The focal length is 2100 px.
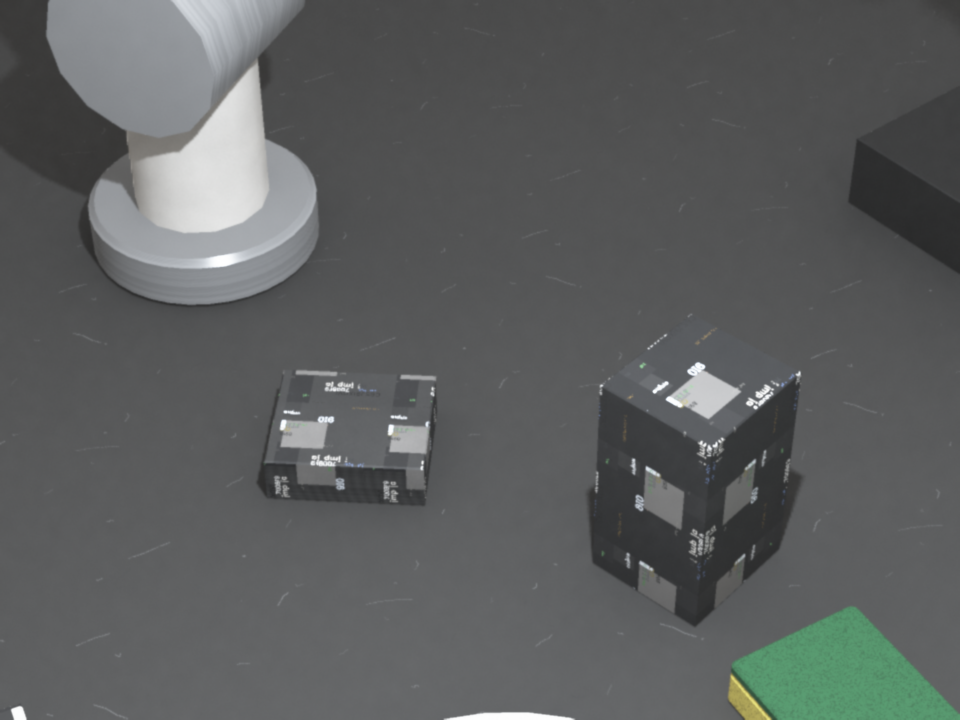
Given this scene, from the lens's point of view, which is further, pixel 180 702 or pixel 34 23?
pixel 34 23

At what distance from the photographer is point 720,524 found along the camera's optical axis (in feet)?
3.331

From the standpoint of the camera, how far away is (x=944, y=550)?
3.571 feet

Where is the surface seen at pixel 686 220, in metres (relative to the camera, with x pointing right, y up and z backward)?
(0.128, 0.087, -1.301)

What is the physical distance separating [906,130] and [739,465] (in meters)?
0.370

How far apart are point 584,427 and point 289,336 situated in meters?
0.186

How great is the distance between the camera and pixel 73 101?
4.604ft

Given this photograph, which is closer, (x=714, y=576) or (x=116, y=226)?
(x=714, y=576)

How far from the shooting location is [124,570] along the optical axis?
1081mm

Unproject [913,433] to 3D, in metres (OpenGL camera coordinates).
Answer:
(0.239, -0.040, -1.155)

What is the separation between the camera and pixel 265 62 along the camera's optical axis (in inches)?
56.59

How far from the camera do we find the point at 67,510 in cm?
111.4

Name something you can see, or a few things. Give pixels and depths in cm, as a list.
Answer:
- box (352,437): 111.5 cm

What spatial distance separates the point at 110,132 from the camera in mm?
1376

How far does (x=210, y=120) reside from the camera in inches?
46.80

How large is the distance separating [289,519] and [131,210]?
251 millimetres

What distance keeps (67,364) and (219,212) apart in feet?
0.412

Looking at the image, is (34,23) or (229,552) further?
(34,23)
